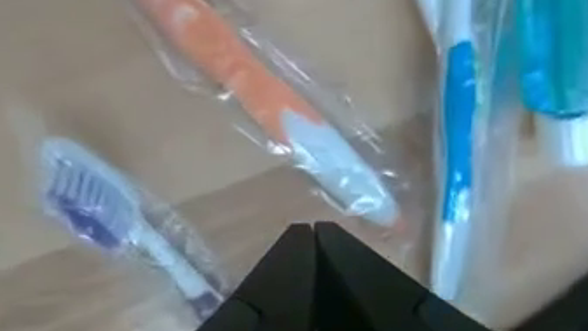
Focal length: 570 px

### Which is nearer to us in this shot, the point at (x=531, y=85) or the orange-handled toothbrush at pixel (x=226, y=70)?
orange-handled toothbrush at pixel (x=226, y=70)

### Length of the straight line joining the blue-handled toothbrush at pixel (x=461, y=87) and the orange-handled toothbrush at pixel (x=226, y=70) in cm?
6.7

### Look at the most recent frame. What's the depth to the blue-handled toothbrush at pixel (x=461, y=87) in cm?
16.1

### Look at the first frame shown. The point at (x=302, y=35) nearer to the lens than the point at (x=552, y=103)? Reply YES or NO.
YES

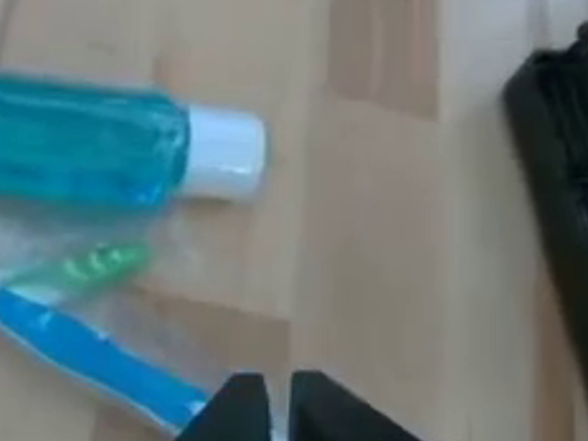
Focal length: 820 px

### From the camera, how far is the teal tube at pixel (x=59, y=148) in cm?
18.7

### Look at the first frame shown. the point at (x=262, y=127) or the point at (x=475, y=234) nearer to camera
point at (x=262, y=127)

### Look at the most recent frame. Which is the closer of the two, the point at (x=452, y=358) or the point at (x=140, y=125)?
point at (x=140, y=125)

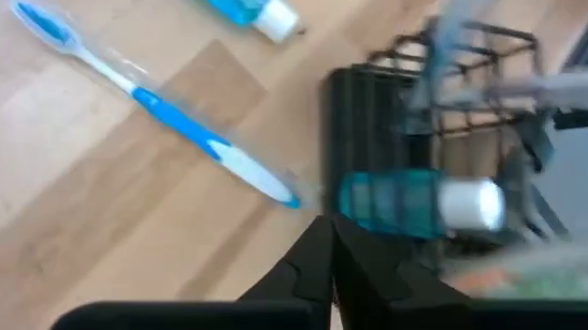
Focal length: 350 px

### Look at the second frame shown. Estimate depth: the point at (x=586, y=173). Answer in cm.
25.8

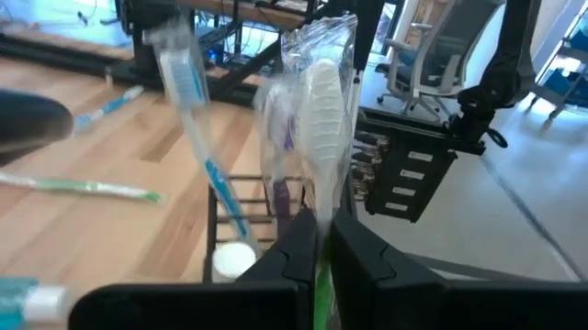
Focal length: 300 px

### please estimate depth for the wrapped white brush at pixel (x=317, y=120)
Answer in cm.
10.0

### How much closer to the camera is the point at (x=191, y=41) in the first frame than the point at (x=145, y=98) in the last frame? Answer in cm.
37.3

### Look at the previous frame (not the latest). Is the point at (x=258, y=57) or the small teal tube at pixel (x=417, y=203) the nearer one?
small teal tube at pixel (x=417, y=203)

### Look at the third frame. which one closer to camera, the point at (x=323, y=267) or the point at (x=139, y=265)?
point at (x=323, y=267)

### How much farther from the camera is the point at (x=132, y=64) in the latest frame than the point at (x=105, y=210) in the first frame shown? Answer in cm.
41.9

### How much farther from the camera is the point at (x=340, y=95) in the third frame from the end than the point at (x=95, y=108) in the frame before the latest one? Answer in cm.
5.9

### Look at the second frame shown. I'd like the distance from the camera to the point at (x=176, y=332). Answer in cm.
20.1

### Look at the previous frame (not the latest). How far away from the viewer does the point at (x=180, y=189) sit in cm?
20.6

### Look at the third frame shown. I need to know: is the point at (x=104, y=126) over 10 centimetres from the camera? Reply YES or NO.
YES

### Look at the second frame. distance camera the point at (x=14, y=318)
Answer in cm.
17.2

